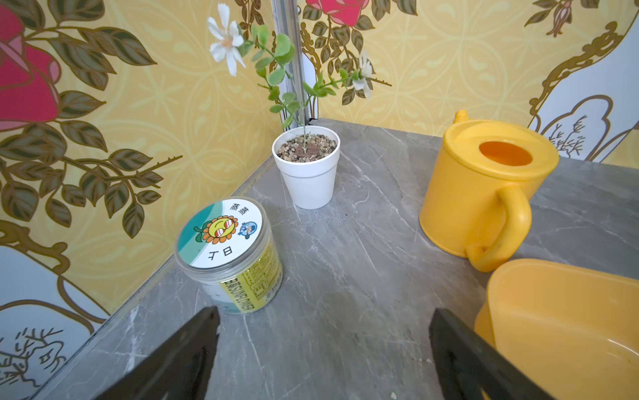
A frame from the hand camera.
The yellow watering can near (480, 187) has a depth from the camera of 0.20 m.
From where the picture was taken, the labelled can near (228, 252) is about 0.18 m away.
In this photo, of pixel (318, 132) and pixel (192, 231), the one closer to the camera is pixel (192, 231).
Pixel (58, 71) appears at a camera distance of 0.21 m.
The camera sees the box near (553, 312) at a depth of 0.20 m.
